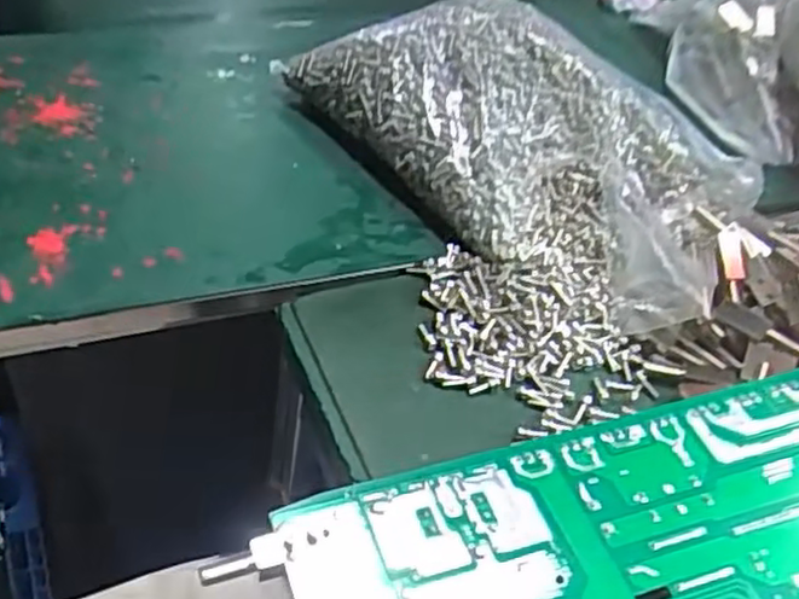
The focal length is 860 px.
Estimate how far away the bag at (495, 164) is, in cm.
52.6
